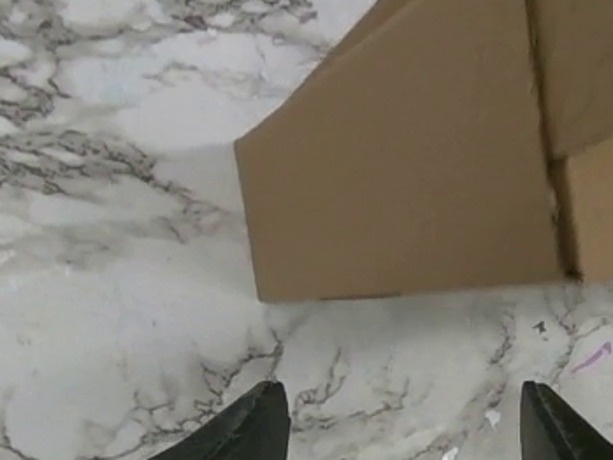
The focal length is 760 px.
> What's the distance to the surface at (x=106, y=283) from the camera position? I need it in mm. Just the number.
274
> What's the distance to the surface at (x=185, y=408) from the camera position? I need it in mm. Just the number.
276
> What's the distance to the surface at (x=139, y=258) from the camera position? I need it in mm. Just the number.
278
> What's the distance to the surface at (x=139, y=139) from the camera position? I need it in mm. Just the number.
284
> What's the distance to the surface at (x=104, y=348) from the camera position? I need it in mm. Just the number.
271
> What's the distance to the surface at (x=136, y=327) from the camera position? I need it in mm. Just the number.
275
